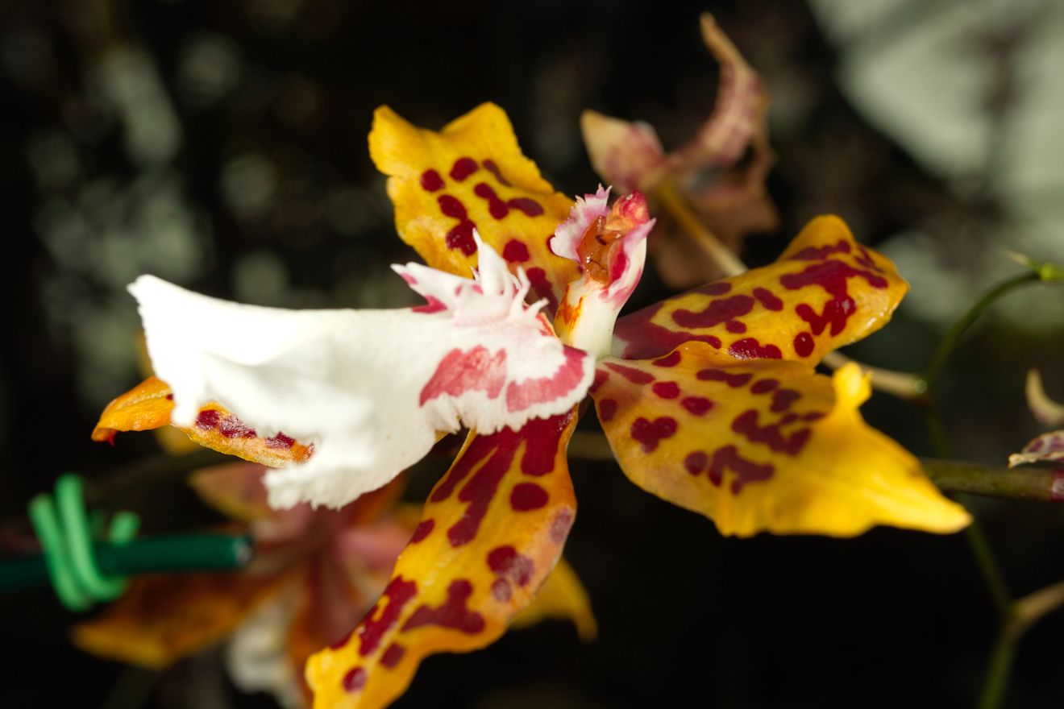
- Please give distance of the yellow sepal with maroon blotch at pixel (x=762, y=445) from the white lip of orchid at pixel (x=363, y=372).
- About 3.1 cm.
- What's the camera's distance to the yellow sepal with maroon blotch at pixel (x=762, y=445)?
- 10.1 cm, roughly.
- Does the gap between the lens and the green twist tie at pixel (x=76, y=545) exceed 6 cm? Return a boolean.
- true
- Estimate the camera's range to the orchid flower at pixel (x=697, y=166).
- Roughly 15.2 cm.
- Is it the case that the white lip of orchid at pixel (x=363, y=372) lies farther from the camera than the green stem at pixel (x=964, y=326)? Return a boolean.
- false
